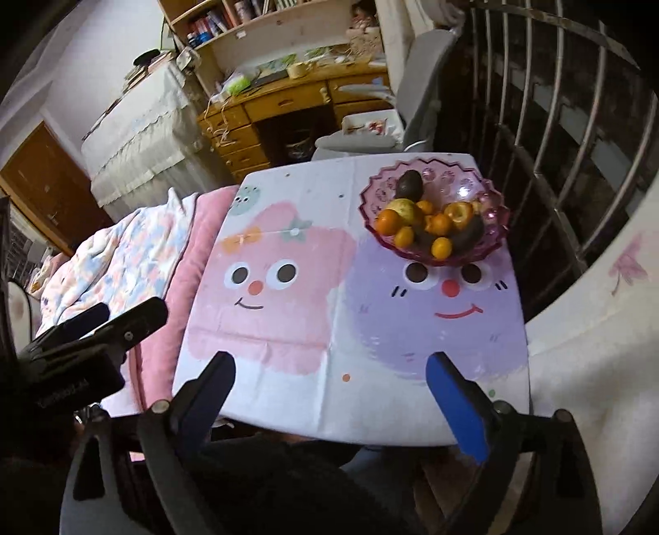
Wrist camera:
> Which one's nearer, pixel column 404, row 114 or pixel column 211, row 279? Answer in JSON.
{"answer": "pixel column 211, row 279"}
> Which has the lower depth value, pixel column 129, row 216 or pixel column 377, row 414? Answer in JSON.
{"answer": "pixel column 377, row 414"}
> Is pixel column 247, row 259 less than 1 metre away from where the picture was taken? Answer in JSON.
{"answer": true}
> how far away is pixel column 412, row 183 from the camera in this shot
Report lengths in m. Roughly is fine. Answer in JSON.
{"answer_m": 0.43}
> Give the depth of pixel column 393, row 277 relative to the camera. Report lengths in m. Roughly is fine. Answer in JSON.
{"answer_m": 0.43}
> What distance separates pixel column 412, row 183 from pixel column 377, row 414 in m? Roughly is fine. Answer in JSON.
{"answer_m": 0.40}
